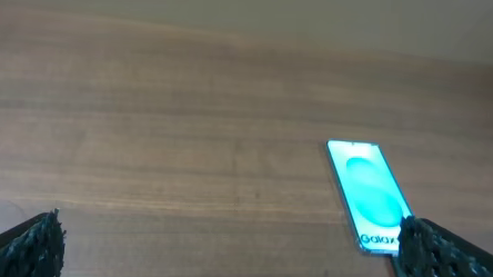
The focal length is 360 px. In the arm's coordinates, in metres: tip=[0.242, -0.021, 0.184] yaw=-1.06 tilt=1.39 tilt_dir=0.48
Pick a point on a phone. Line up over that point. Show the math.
Phone: at (374, 200)
Spot straight below the gripper: below the picture
Offset right in the picture ≈ 0.178 m
Offset up in the picture ≈ 0.186 m
Picture right, in the arm's axes = (cos(yaw), sin(yaw)) = (cos(-1.06), sin(-1.06)) = (0.489, -0.872)
Picture up, in the arm's axes = (-sin(yaw), cos(yaw)) = (0.872, 0.489)
Move = offset right × picture right + offset up × picture up = 0.178 × (0.489, -0.872) + 0.186 × (0.872, 0.489) = (0.249, -0.064) m
Goal = tip + move = (0.242, -0.021) + (0.249, -0.064) = (0.491, -0.085) m
Distance to move = √(0.249² + (-0.064)²) = 0.257 m
Lined up already (within 0.02 m)? 0.257 ≥ 0.02, so no
